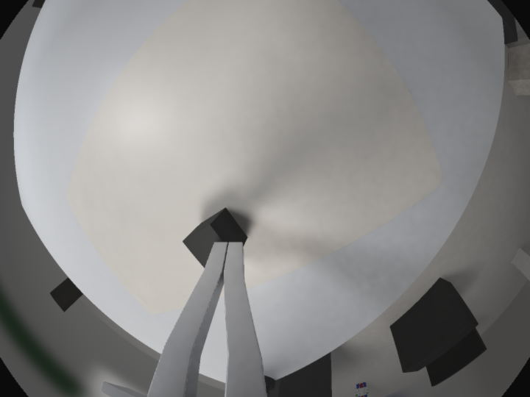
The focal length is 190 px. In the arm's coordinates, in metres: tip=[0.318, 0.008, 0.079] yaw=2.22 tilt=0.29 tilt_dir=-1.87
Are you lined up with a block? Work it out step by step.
Block: pixel (213, 233)
Where the gripper would land: (242, 225)
Error right in the picture ≈ -0.011 m
Error up in the picture ≈ 0.008 m, ignoring height (the point only appears below the landing spot because of the viewpoint)
Picture right, in the arm's axes = (cos(yaw), sin(yaw)) = (cos(2.22), sin(2.22)) = (-0.605, 0.797)
Picture up, in the arm's axes = (-sin(yaw), cos(yaw)) = (-0.797, -0.605)
Move = error right · picture right + error up · picture up = -0.011 · (-0.605, 0.797) + 0.008 · (-0.797, -0.605) = (0.000, -0.014) m
Goal = tip + move = (0.318, 0.008) + (0.000, -0.014) = (0.318, -0.006) m
Distance to move = √(0.000² + (-0.014)²) = 0.014 m
Lined up (within 0.02 m)? 0.014 < 0.02, so yes
